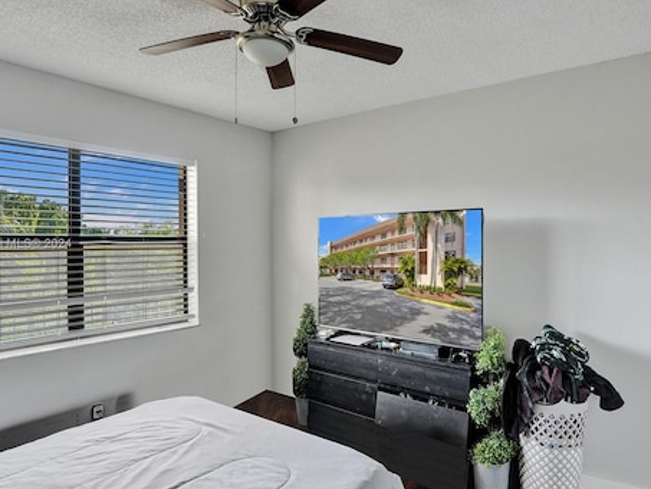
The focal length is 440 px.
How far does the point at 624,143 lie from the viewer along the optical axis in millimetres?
2358

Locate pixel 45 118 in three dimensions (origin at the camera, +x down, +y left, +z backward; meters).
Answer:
(-0.76, 1.69, -2.73)

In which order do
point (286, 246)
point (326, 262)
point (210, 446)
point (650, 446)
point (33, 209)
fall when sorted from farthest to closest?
point (286, 246) → point (326, 262) → point (33, 209) → point (650, 446) → point (210, 446)

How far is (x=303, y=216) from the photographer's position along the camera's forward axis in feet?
12.9

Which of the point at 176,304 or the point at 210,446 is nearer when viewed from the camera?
the point at 210,446

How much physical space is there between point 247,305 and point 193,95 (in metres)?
1.81

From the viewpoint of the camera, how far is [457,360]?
2632mm

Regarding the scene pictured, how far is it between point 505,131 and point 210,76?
1900 mm

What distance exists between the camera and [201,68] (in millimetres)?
2582

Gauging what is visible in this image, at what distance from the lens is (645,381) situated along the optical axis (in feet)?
7.51

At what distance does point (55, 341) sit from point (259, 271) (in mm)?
1670

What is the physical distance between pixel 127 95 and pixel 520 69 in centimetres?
260

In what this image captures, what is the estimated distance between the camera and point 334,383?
314cm

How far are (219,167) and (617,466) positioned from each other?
3.43 m

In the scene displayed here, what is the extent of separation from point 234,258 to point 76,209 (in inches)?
49.8

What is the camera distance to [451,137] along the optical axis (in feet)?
9.89

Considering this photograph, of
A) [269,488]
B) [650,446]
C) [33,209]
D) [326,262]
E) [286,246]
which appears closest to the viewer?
[269,488]

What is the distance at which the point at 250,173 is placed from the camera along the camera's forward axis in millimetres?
3967

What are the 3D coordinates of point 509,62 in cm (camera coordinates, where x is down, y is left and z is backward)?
(-104, -106, -245)

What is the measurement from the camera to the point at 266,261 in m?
4.10

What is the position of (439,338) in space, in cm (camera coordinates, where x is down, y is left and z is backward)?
(59, -72, -271)

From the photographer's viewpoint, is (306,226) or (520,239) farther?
(306,226)

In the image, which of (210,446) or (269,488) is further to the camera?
(210,446)
